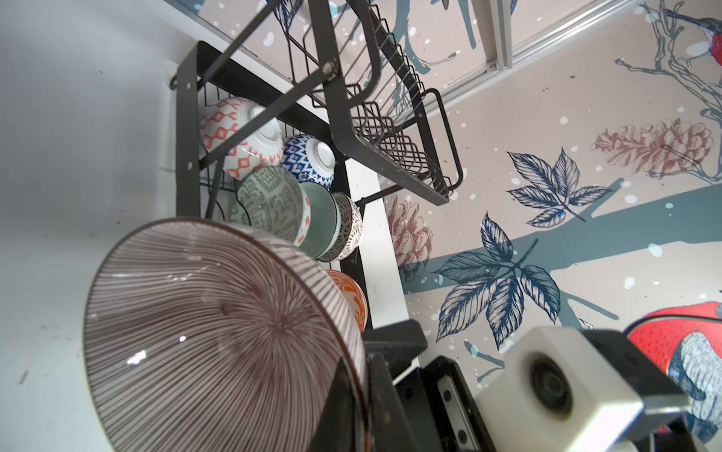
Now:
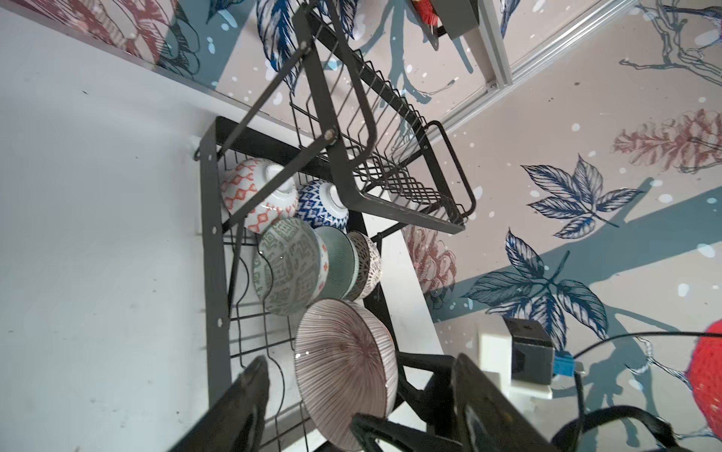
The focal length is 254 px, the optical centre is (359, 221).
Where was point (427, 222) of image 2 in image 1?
[416, 185]
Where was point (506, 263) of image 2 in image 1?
[479, 244]
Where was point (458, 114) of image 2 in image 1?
[454, 91]
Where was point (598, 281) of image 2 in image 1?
[558, 269]
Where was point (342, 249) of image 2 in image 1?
[324, 209]
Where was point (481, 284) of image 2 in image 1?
[453, 262]
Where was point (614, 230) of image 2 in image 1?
[580, 223]
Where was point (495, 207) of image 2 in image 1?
[476, 190]
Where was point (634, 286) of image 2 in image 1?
[589, 276]
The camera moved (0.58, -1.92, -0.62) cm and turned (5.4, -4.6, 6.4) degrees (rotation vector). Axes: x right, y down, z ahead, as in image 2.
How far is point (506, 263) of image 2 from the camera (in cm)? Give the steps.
Match in image 1: (479, 244)
Lens distortion: small
With the camera's turn undone = (479, 244) rotated by (-5.4, 4.6, -6.4) degrees = (510, 254)
Shift in y = 254 − 263 = -9 px, too small to triangulate
Depth by eye ≈ 66.5 cm
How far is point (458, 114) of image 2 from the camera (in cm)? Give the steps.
Match in image 1: (454, 91)
Lens distortion: small, but non-square pixels can throw off triangulation
Depth by eye ≈ 75.3 cm
